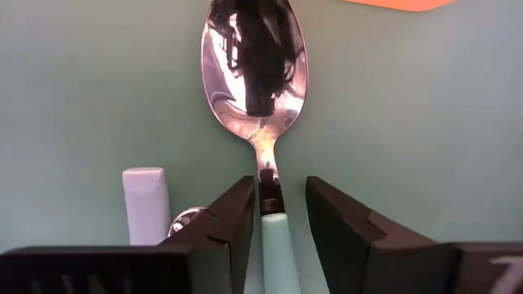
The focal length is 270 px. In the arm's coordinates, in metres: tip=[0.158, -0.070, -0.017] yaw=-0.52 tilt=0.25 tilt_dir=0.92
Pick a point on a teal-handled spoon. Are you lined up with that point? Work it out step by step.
Teal-handled spoon: at (255, 60)
Spot straight below the gripper: (287, 192)
Offset right in the image ≈ -0.013 m
Offset up in the image ≈ 0.050 m
Image right, in the arm's axes = (cos(yaw), sin(yaw)) = (cos(-0.52), sin(-0.52)) = (0.868, -0.497)
Image up, in the arm's axes = (-sin(yaw), cos(yaw)) = (0.497, 0.868)
Move = offset right × image right + offset up × image up = -0.013 × (0.868, -0.497) + 0.050 × (0.497, 0.868) = (0.014, 0.050) m
Target = tip + move = (0.158, -0.070) + (0.014, 0.050) = (0.172, -0.020) m
Distance to move = √(0.014² + 0.050²) = 0.052 m
Lined up (within 0.02 m)? 0.052 ≥ 0.02, so no
